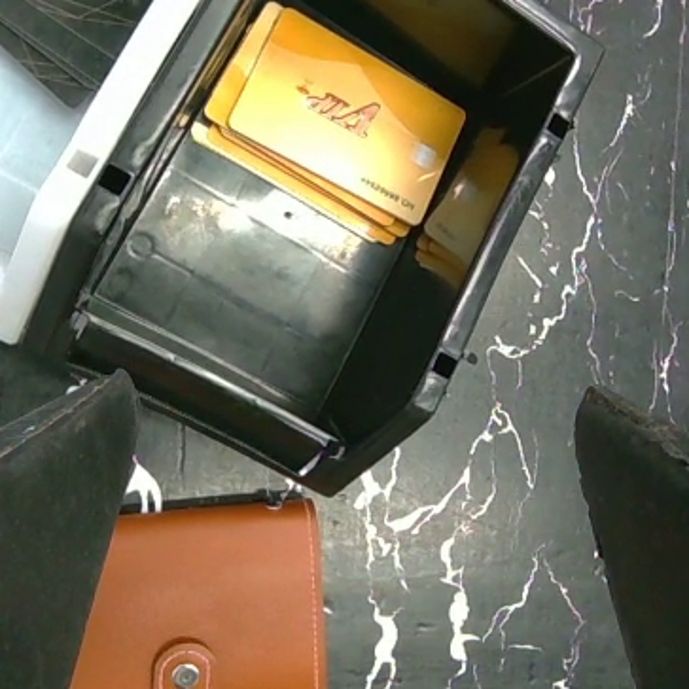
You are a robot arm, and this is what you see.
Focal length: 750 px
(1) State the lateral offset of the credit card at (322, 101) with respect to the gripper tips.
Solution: 1.5 centimetres to the left or so.
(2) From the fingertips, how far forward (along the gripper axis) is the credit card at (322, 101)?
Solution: 16.4 centimetres in the pointing direction.
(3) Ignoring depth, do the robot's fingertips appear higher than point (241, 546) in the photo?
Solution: Yes.
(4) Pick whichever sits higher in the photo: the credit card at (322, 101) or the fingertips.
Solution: In the photo, the credit card at (322, 101) appears higher than the fingertips.
